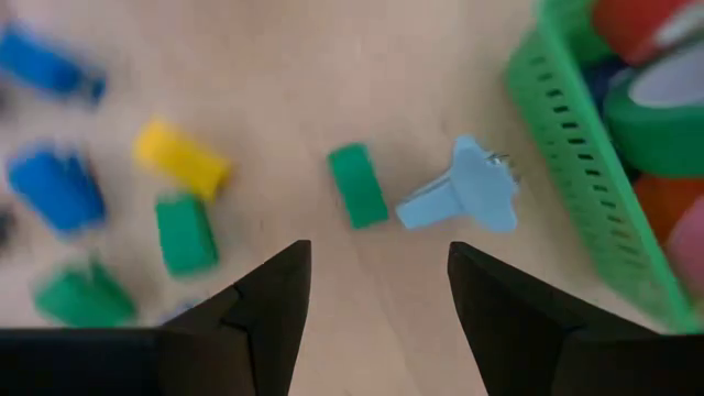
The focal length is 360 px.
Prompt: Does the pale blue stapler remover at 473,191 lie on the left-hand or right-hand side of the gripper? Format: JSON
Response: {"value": "right"}

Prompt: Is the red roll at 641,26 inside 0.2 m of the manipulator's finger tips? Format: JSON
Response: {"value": true}

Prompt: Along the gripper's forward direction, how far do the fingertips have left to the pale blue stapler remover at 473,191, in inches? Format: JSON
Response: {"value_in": 1.3}

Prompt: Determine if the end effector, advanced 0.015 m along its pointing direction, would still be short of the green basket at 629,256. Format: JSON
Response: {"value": true}

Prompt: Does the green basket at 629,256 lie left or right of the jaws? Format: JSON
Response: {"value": "right"}

